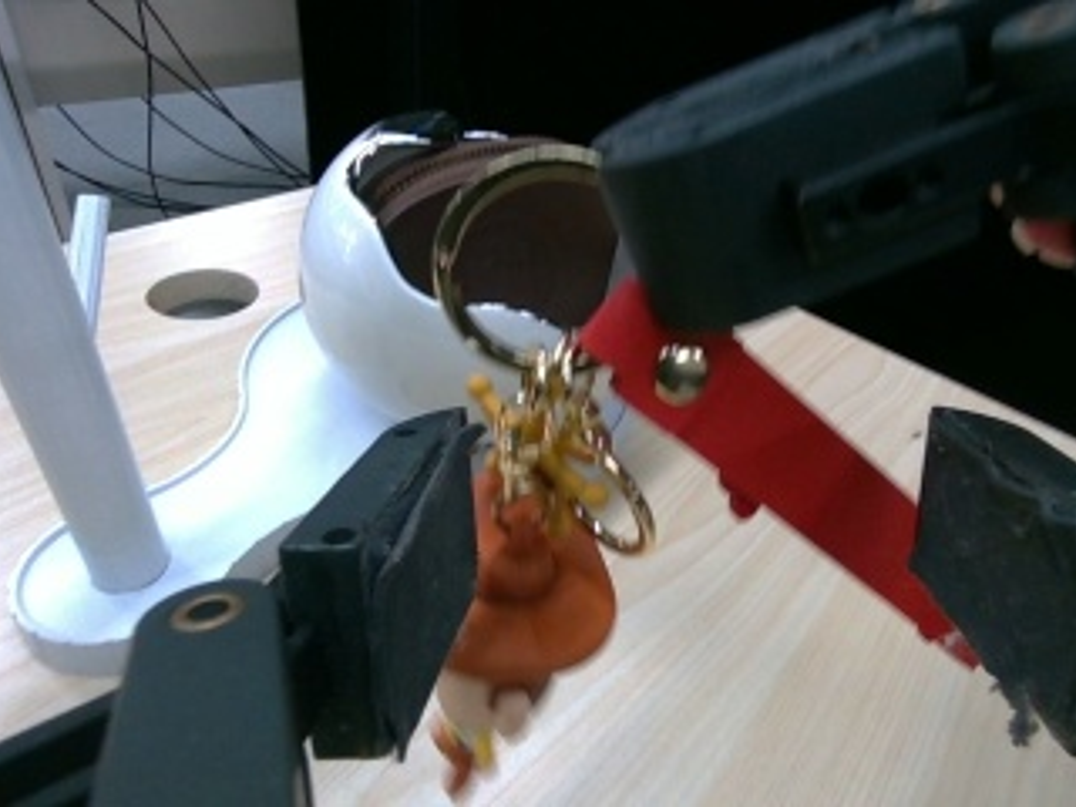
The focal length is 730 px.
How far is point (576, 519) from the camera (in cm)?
12.4
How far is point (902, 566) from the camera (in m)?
0.125
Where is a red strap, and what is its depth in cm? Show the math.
Location: (768, 445)
Opposite edges: (767, 508), (836, 431)
Span in the image = √((836 - 767)² + (508 - 431)²) = 103 px
True span ≈ 1.6 cm
Distance from the camera = focal length · true span / span in the image = 730 · 1.6 / 103 = 11.3 cm
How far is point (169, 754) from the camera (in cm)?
4.9
